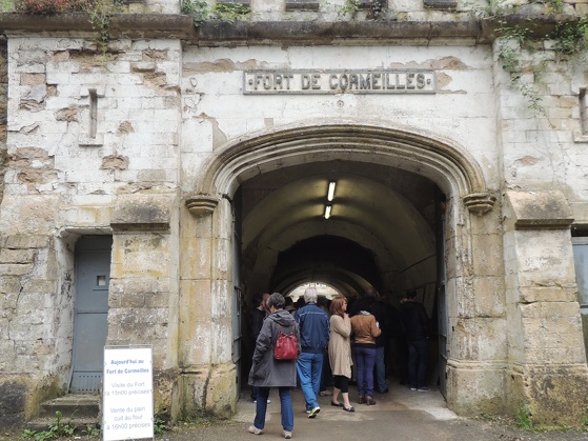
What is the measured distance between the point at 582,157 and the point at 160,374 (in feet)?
20.3

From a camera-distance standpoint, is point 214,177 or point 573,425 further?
point 214,177

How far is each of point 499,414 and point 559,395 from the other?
803 mm

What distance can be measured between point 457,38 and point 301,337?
15.4 ft

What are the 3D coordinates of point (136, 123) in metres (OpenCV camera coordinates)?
(-2.10, -1.28, 7.21)

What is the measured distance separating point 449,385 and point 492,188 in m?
2.77

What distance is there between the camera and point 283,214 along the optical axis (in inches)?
508

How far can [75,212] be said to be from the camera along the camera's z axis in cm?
703

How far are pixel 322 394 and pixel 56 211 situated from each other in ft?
17.0

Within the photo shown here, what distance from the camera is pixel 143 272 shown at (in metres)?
6.60

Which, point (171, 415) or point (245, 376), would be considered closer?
point (171, 415)

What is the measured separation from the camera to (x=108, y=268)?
24.3 ft

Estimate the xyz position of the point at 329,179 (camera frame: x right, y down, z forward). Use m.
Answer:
(0.76, -0.85, 11.01)

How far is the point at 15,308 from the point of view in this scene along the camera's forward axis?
6.74 metres

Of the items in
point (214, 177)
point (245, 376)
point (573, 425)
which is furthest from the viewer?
point (245, 376)

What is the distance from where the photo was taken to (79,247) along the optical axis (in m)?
7.45

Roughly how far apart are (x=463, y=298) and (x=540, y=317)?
99 centimetres

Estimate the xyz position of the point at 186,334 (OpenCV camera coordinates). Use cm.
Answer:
(-139, 148, 687)

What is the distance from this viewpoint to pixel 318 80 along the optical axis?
745cm

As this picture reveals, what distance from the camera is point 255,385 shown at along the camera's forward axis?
5842 millimetres

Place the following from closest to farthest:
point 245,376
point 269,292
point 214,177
point 214,177 → point 245,376 → point 269,292

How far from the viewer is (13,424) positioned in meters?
6.29

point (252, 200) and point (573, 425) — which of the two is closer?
point (573, 425)
